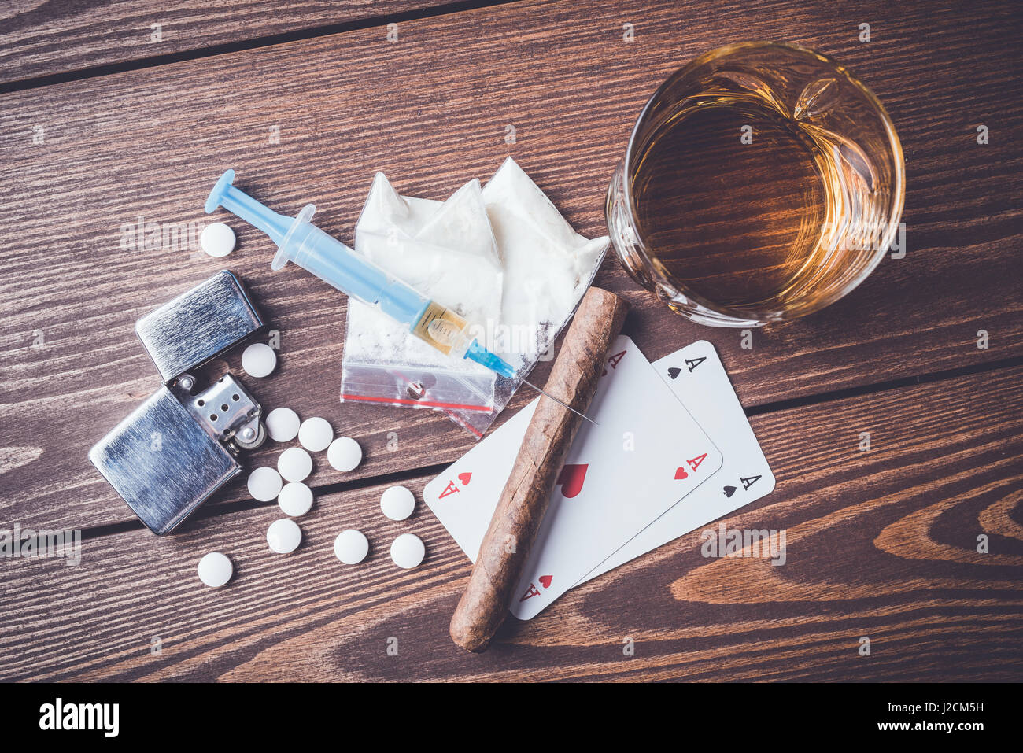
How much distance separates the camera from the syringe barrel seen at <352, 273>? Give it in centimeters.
28.6 centimeters
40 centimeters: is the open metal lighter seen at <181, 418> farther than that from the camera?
No
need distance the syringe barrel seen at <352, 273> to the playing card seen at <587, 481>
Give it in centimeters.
10.6 centimeters
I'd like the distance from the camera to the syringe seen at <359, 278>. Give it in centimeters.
28.6 centimeters
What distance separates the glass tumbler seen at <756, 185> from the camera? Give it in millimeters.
285 millimeters
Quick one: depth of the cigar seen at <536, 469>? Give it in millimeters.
282 millimeters
